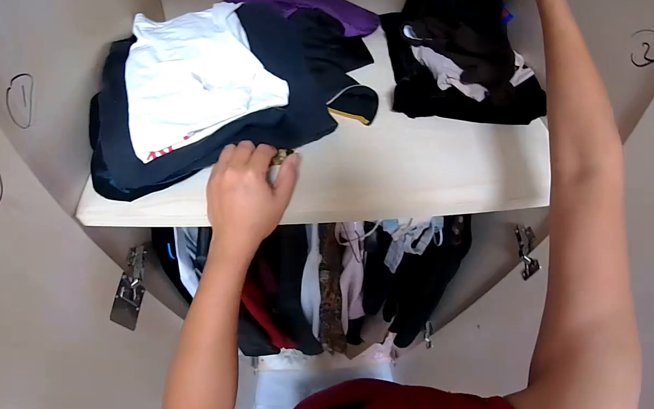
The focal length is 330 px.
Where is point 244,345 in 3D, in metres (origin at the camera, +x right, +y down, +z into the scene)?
(-0.262, 0.461, 0.976)

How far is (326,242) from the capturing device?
686mm

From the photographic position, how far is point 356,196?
1.287ft

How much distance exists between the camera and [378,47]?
2.004 feet

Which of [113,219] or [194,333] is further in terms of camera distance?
[113,219]

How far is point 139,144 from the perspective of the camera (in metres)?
0.36

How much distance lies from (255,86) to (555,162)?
0.37 meters

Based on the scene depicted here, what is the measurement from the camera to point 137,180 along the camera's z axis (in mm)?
369

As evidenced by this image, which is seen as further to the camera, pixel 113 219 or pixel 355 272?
pixel 355 272

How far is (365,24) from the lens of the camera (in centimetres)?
62.4

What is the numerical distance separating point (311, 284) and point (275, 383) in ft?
3.90

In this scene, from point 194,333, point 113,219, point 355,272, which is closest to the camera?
point 194,333

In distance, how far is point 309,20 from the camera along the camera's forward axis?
1.741ft

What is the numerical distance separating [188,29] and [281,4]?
218mm

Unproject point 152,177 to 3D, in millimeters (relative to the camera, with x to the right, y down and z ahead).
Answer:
(-221, -32, 373)

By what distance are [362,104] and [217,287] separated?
1.089 ft

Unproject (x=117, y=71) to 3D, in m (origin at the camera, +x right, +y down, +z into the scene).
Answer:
(-0.328, -0.204, 0.407)

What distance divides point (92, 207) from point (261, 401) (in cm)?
155.6

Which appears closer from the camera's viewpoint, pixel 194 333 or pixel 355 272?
pixel 194 333

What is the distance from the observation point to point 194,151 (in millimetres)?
375

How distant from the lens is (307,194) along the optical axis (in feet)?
1.29

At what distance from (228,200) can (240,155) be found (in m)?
0.06

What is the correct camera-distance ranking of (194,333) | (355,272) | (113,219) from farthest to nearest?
(355,272) > (113,219) > (194,333)
